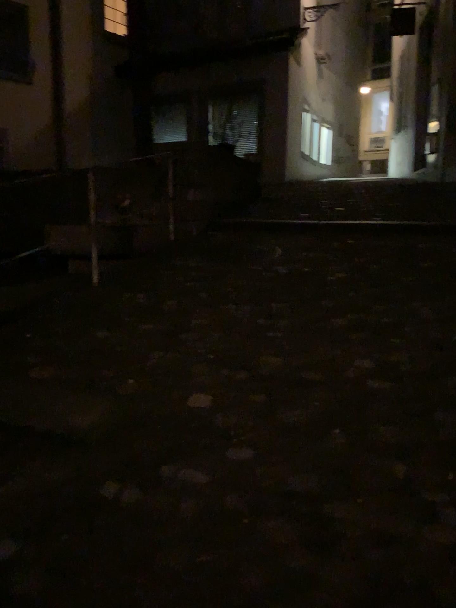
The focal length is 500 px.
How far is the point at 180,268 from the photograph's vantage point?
3.78 meters

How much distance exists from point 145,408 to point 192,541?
28.4 inches

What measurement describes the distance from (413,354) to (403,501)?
1.01 meters

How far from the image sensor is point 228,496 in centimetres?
161

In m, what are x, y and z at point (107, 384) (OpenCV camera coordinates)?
(-0.53, 0.39, 2.23)

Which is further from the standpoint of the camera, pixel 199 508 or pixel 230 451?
pixel 230 451

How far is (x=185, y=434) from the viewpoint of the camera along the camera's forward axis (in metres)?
1.91

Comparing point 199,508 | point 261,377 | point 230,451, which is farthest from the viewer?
point 261,377

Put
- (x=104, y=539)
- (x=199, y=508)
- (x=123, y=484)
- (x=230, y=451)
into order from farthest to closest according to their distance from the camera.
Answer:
(x=230, y=451), (x=123, y=484), (x=199, y=508), (x=104, y=539)

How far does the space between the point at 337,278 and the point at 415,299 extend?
1.88 ft

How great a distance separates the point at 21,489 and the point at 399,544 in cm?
119

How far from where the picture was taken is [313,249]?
4.17 meters

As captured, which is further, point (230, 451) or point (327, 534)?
point (230, 451)

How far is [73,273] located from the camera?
4.11 m

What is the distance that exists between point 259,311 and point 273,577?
1.77 m

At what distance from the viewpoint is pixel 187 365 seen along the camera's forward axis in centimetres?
238

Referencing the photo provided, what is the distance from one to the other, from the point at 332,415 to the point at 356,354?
547 millimetres

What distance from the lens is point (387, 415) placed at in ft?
6.56

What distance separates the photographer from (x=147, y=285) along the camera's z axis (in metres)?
3.43

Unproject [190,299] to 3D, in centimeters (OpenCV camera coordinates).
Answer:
(-23, 1, 315)

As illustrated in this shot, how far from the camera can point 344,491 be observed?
162 cm

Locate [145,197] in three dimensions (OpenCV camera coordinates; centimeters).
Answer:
(-81, -98, 495)

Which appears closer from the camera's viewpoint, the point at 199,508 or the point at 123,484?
the point at 199,508
